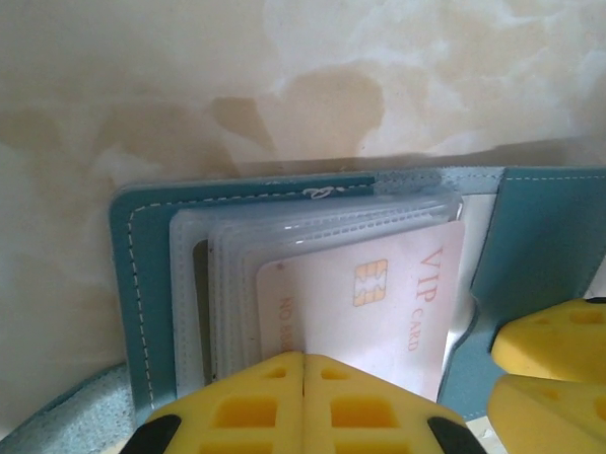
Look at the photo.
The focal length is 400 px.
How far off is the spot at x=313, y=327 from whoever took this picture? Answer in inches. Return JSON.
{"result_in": 3.6}
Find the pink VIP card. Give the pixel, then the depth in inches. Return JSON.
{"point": [379, 296], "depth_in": 3.8}
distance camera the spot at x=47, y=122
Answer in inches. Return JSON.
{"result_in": 2.6}
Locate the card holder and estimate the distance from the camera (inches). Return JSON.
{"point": [145, 286], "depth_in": 3.2}
